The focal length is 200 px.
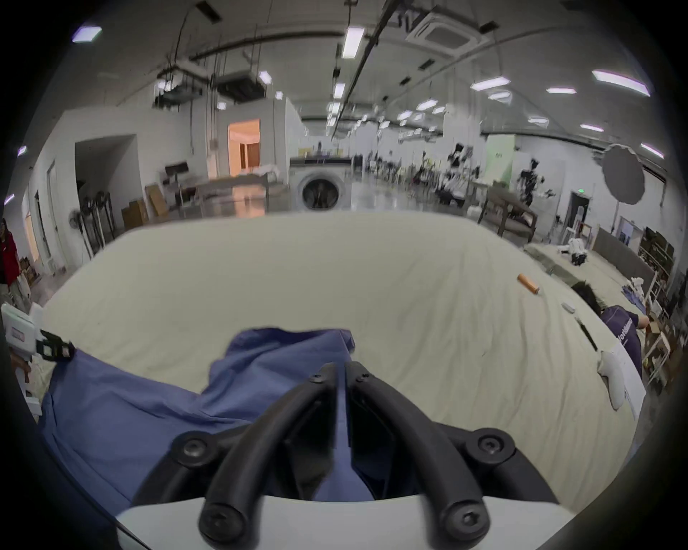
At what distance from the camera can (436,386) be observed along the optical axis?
21.1 cm

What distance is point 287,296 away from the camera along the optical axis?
35.4cm

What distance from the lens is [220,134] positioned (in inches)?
186.83

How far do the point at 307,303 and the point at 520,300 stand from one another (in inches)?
18.20

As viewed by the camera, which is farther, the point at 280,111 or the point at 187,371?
the point at 280,111

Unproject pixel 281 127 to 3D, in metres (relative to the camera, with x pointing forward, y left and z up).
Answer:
(5.093, 1.962, 4.647)

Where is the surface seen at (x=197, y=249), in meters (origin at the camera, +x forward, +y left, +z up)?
(0.525, 0.457, 0.080)

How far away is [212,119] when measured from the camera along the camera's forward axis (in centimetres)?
420.0

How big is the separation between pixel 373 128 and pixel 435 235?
7920mm

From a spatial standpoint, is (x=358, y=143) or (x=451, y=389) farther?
(x=358, y=143)

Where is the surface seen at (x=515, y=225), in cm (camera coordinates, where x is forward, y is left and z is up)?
(159.5, -178.7, 52.4)

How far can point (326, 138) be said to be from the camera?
640.1 centimetres

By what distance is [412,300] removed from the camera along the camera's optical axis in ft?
1.154

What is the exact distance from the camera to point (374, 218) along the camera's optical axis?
790mm

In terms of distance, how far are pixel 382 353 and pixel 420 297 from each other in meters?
0.153

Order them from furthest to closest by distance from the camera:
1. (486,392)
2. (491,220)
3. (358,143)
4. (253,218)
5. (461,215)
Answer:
(358,143)
(461,215)
(491,220)
(253,218)
(486,392)

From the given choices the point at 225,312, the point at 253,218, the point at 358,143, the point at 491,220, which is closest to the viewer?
the point at 225,312

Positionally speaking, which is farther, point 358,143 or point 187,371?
point 358,143

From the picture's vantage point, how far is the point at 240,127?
193.60 inches

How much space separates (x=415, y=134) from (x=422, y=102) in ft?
4.934

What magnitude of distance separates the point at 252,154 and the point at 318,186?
5.528 m

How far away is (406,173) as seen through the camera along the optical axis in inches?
289.16

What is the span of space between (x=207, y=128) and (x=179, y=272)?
6.878m
